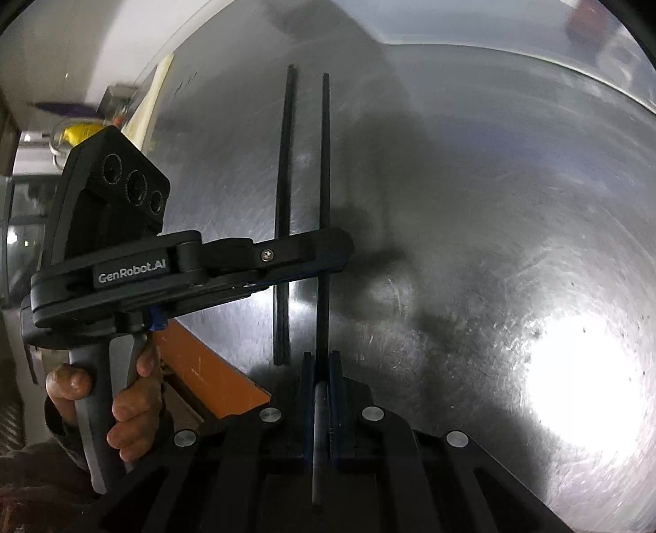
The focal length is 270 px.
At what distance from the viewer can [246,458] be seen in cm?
5.9

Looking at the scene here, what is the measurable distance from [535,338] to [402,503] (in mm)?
78

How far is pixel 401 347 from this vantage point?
0.12 metres

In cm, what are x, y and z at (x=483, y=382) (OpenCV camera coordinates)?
(6.6, 4.6, 9.4)

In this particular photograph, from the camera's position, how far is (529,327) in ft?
0.27

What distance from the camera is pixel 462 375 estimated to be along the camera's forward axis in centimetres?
10.0

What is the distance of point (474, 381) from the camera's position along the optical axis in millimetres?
97

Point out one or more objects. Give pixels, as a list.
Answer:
- steel table (496, 228)

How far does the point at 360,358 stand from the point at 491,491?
9.1 centimetres

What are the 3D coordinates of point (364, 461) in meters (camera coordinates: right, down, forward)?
(0.011, 0.054, 0.062)

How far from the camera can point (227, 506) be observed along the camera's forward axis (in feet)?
0.14

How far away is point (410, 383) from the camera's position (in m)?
0.12

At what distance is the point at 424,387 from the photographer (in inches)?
4.34
